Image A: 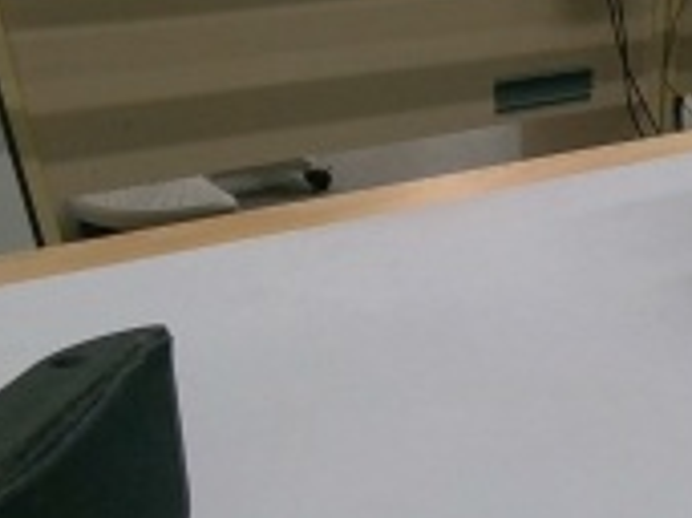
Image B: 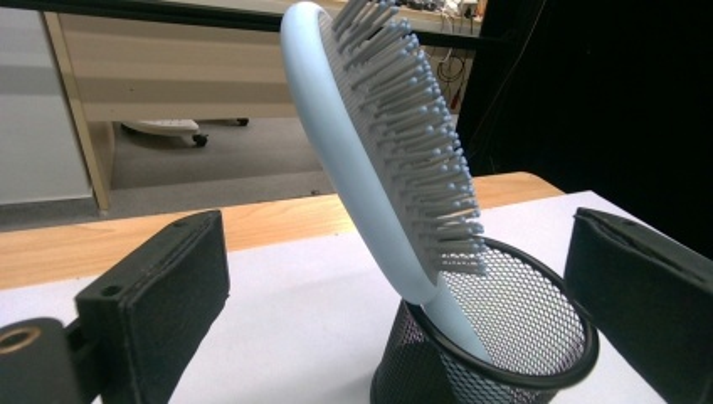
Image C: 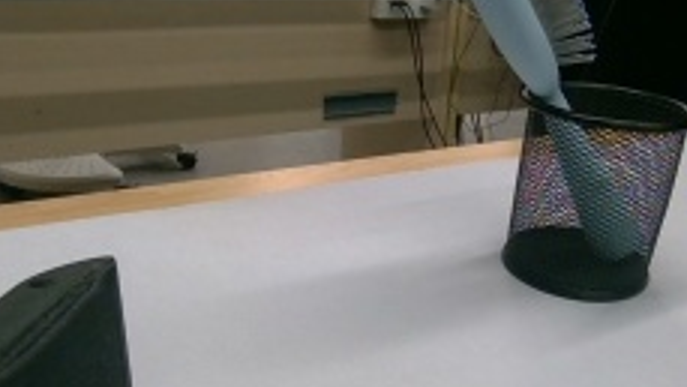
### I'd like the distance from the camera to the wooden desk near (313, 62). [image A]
59.3in.

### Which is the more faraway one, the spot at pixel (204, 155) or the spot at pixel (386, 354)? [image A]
The spot at pixel (204, 155).

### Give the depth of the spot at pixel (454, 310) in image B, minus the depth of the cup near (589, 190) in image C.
-6.6in.

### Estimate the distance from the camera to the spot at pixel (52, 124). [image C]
54.1in.

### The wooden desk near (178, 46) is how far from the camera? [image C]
56.1in.

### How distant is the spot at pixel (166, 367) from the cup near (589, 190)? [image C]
8.5in.

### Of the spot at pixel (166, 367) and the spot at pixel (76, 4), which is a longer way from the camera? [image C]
The spot at pixel (76, 4).

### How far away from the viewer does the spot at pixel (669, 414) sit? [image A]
11.2in.

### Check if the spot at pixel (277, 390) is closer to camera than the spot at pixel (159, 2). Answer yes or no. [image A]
Yes.

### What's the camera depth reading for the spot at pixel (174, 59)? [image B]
43.7in.

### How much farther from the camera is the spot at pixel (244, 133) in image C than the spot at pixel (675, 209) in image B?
20.7in.

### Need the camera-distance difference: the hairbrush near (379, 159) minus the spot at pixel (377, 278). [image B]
-7.7in.

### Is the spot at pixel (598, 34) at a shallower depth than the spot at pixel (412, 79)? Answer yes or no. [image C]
Yes.

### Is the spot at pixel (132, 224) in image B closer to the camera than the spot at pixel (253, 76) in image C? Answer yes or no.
Yes.

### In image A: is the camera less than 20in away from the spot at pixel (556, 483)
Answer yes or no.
Yes.

